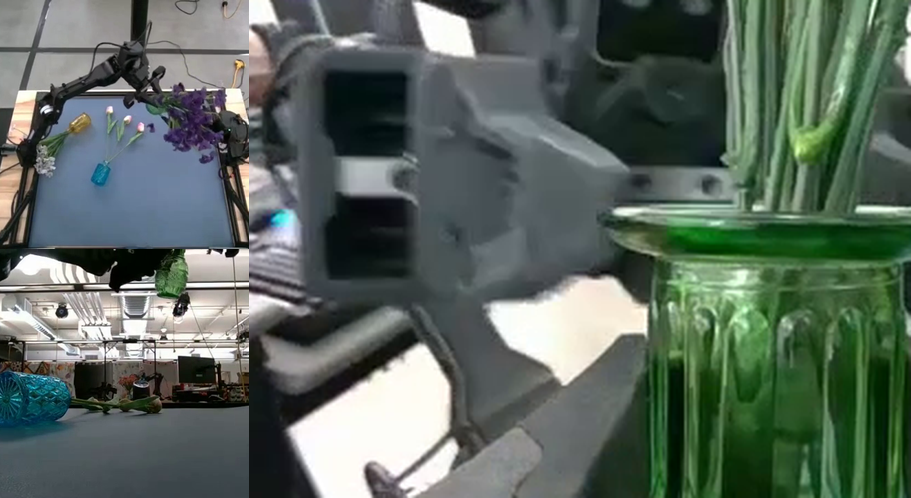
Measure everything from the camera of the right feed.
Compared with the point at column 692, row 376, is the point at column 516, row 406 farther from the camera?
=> Yes
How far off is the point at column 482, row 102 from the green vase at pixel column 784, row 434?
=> The distance separating the green vase at pixel column 784, row 434 and the point at column 482, row 102 is roughly 10.2 centimetres.
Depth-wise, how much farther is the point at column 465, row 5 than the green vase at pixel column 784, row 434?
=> Seen from the camera, the point at column 465, row 5 lies further off than the green vase at pixel column 784, row 434 by about 17.6 centimetres.
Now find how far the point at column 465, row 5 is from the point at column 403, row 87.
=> As the crow flies, the point at column 403, row 87 to the point at column 465, row 5 is 10.6 centimetres.
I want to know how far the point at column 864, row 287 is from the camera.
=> The point at column 864, row 287 has a depth from the camera of 8.7 centimetres.
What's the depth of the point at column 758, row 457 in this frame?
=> The z-distance from the camera to the point at column 758, row 457 is 8.6 centimetres.
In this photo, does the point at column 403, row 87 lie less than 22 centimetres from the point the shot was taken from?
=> Yes
